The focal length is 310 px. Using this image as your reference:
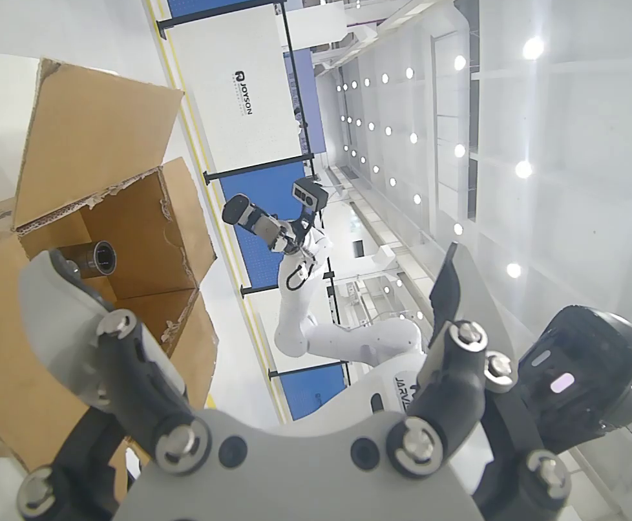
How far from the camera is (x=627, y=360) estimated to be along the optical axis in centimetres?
42.5

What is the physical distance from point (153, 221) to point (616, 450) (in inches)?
279.54

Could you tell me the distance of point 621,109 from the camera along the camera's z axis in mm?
3631

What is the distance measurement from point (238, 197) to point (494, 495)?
1.720 ft

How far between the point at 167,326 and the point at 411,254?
806.6 centimetres

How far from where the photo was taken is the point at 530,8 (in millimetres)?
4103

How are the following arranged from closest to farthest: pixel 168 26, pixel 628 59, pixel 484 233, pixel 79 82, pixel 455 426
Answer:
pixel 455 426, pixel 79 82, pixel 168 26, pixel 628 59, pixel 484 233

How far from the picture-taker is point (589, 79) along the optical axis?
382.8cm

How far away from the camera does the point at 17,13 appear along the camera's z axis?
3.143 feet

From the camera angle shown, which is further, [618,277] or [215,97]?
[618,277]

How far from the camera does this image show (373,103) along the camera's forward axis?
7.998m

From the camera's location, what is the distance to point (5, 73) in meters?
0.350

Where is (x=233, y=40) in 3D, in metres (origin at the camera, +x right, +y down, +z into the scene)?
(-0.726, -1.945, 2.516)

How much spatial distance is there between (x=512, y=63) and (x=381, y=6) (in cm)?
288.7

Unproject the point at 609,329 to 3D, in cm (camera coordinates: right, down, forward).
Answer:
(43.0, 10.2, 45.6)

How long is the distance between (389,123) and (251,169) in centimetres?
593.9

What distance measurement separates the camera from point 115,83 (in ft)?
0.732

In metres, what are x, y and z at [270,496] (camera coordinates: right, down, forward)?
(-0.008, 0.041, 0.056)

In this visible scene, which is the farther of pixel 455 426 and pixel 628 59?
pixel 628 59

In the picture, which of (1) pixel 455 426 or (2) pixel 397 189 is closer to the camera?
(1) pixel 455 426

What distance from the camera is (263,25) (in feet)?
8.132

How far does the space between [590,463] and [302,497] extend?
7634mm

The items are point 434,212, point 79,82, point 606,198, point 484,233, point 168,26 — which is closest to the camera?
point 79,82
